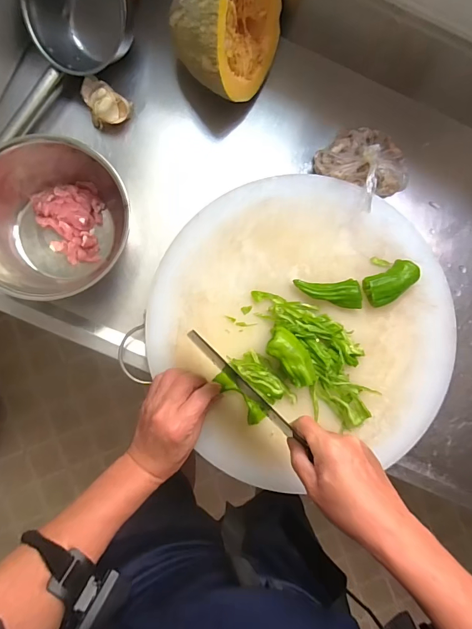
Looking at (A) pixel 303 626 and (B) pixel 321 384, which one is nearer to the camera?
(A) pixel 303 626

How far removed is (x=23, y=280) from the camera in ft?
1.50

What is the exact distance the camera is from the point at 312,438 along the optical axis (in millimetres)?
381

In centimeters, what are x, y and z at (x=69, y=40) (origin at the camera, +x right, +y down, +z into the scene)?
(-22.4, -37.0, 48.4)

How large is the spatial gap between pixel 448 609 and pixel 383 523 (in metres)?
0.07

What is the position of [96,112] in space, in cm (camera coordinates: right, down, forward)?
(-18.4, -26.7, 48.1)

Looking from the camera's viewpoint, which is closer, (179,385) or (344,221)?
(179,385)

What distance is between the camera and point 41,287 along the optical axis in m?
0.46

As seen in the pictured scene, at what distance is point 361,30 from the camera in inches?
21.52

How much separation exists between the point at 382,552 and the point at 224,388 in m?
0.23

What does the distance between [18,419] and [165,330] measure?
100.8cm

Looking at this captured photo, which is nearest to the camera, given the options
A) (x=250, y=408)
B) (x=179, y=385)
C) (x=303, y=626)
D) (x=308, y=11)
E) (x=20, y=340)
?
(x=303, y=626)

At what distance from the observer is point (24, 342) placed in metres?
1.20

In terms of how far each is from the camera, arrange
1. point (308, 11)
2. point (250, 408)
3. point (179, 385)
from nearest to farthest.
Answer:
point (179, 385) → point (250, 408) → point (308, 11)

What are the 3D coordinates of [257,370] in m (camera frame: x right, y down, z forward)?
(0.028, 0.070, 0.484)

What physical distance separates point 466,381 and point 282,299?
300mm

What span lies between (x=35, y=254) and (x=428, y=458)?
2.002ft

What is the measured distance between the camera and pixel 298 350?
46.4cm

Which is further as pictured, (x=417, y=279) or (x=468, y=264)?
(x=468, y=264)

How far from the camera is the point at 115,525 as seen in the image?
396mm

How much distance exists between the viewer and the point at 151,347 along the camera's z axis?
0.48 meters

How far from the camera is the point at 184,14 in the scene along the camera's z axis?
419mm

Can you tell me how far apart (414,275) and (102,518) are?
18.08 inches
